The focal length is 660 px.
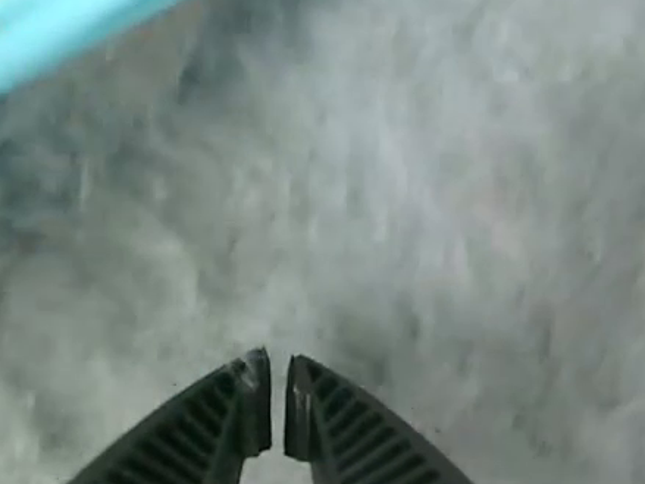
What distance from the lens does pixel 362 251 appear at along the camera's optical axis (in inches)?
6.56

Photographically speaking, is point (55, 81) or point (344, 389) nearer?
point (344, 389)

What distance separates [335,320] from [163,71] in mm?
73

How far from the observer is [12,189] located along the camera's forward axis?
0.508ft

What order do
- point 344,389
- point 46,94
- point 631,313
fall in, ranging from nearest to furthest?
point 344,389 → point 46,94 → point 631,313

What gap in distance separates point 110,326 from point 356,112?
80 millimetres

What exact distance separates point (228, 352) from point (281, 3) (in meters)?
0.087

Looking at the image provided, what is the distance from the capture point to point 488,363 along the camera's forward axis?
171 millimetres

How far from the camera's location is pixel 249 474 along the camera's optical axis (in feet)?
0.526

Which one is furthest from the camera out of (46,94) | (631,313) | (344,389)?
(631,313)

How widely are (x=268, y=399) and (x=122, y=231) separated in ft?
0.194

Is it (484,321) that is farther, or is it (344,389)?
(484,321)

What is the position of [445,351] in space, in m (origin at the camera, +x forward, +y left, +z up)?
(0.169, -0.032, -0.028)

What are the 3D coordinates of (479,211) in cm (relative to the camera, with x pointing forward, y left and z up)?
(17.2, -4.1, 0.8)

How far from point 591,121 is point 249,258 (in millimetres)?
98

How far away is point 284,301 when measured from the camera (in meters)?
0.163

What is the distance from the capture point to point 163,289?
0.522 ft

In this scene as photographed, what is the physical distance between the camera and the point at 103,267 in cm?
15.7

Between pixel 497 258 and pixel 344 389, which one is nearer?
pixel 344 389

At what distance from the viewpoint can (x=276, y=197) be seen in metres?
0.164

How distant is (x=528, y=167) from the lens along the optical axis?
17.5cm

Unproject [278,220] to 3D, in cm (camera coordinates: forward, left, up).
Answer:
(16.4, 1.1, 0.5)

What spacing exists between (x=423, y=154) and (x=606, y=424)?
87mm
